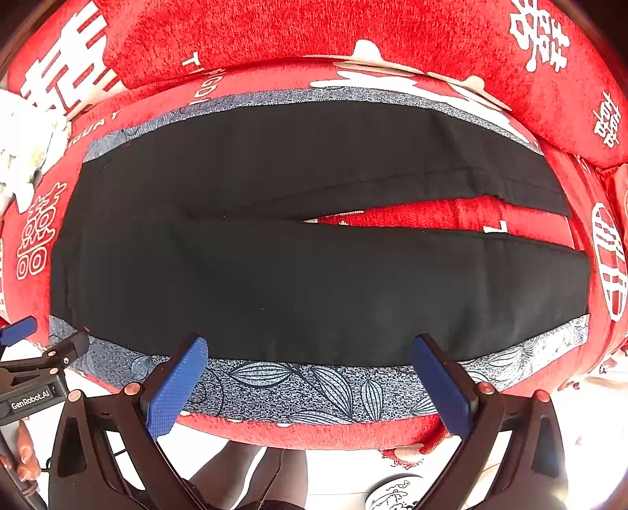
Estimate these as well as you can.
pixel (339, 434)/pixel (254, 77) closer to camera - pixel (339, 434)
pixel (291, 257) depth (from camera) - 186 millimeters
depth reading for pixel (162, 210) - 207 millimeters
